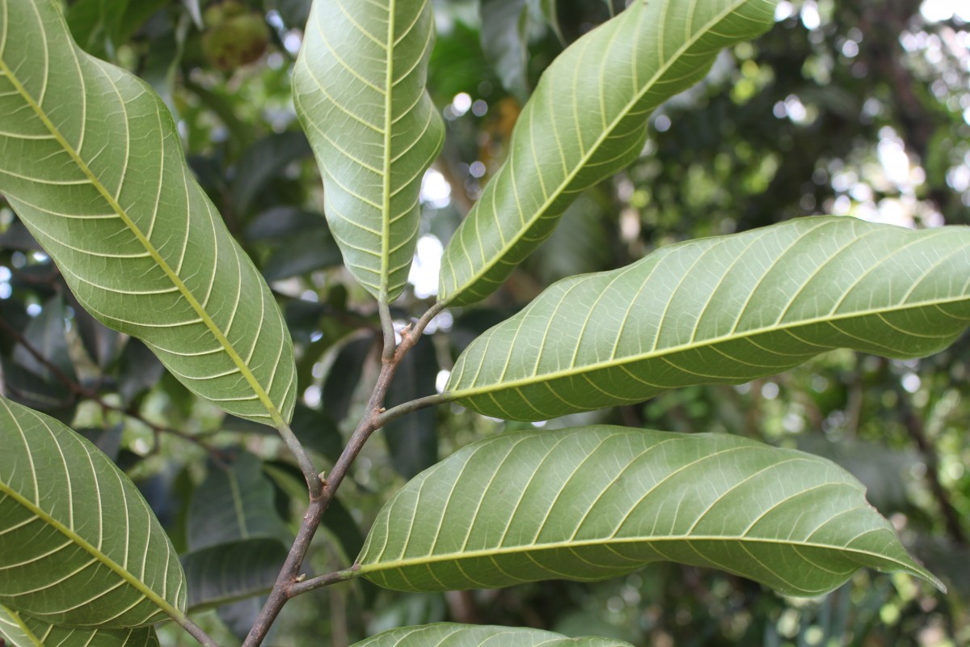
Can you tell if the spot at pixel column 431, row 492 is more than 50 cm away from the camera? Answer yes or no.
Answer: no
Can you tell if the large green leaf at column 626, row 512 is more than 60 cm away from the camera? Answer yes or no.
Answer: no
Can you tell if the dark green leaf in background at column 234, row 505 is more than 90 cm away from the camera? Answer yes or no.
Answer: no
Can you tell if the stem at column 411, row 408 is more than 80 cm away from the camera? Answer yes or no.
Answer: no
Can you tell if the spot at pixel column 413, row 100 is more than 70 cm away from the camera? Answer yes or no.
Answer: no
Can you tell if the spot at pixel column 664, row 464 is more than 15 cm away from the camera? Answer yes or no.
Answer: yes
